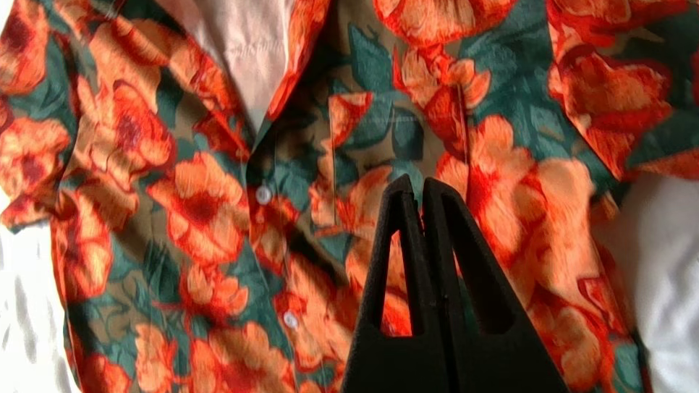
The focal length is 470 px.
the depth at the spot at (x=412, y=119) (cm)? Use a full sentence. The distance between the lens and the spot at (x=412, y=119) is 30.6 centimetres.
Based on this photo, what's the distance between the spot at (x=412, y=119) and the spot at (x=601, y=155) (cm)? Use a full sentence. The vector from the spot at (x=412, y=119) to the spot at (x=601, y=155) has a length of 12.1 centimetres.
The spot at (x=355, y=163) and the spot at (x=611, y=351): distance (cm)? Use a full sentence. The 3D distance between the spot at (x=355, y=163) and the spot at (x=611, y=351) comes to 20.6 centimetres.
